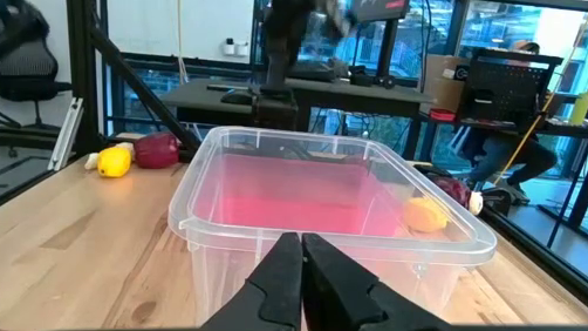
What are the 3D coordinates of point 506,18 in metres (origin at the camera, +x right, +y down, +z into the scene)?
(1.960, -1.356, 3.678)

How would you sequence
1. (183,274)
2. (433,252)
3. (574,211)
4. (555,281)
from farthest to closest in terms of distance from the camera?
1. (574,211)
2. (555,281)
3. (183,274)
4. (433,252)

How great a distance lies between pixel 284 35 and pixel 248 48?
9.006 ft

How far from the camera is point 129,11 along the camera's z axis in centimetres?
307.4

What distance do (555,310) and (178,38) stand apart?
10.561ft

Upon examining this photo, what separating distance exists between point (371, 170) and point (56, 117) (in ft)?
11.801

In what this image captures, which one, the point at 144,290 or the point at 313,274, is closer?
the point at 313,274

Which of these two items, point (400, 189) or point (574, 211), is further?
point (574, 211)

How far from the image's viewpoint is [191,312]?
0.337 metres

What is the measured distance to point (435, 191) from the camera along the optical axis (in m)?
0.289

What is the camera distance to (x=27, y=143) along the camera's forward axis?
2.410 ft

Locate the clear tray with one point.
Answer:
(334, 207)

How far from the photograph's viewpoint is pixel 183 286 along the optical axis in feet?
1.219

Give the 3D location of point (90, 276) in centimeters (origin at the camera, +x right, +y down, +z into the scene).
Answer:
(-20.7, 11.3, 36.7)

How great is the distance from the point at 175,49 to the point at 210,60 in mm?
308

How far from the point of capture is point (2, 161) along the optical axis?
2728 millimetres

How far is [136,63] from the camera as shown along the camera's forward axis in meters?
3.207

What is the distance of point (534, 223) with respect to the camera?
10.307 feet
